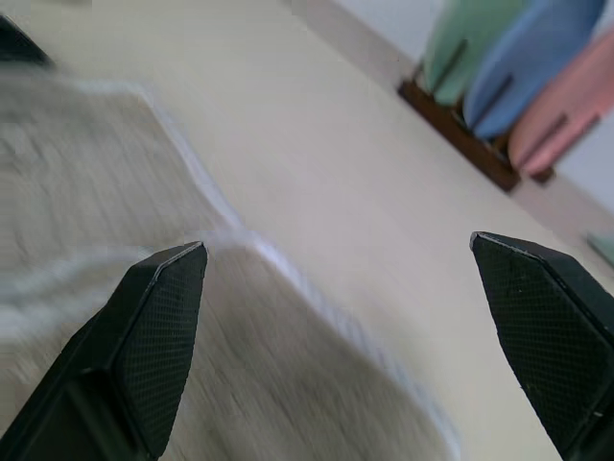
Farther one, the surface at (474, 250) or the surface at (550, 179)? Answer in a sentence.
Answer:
My answer is the surface at (550, 179).
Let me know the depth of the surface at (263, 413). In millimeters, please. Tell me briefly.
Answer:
134 mm from the camera.
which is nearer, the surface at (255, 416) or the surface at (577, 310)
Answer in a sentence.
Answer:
I'd say the surface at (577, 310).
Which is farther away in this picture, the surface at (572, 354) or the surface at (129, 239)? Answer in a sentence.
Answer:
My answer is the surface at (129, 239).
